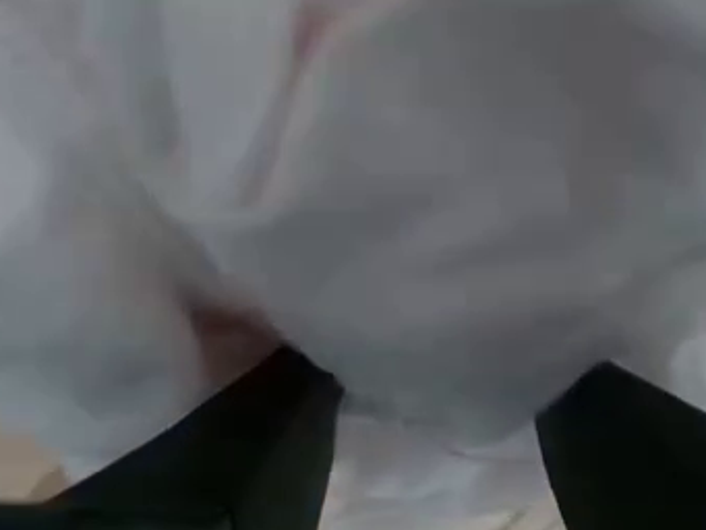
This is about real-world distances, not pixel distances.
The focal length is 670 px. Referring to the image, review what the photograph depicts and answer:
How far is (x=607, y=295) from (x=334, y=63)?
4.8cm

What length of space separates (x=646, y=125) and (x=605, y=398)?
0.033 metres

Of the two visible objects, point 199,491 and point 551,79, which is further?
point 551,79

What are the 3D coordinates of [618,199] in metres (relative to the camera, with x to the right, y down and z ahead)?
(0.034, -0.008, 0.084)

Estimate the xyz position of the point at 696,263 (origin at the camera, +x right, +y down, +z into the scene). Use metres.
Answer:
(0.049, 0.000, 0.093)

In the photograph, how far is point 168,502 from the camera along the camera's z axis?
0.178 feet

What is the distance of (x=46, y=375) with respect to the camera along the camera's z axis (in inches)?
3.61

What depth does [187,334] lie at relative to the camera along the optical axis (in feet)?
0.299

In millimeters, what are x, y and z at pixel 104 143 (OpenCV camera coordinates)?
(-31, -15, 83)

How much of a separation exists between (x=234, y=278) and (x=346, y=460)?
3.9cm

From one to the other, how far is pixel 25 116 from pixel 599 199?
2.83 inches

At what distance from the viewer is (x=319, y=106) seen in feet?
0.244

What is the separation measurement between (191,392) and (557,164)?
0.057 meters

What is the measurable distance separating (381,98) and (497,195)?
18mm

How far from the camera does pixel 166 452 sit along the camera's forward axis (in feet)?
0.207

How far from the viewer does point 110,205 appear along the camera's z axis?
0.281 ft

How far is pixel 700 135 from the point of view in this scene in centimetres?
8.1

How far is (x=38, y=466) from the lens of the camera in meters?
0.123

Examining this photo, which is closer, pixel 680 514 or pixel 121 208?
pixel 680 514

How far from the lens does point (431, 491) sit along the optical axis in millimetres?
117
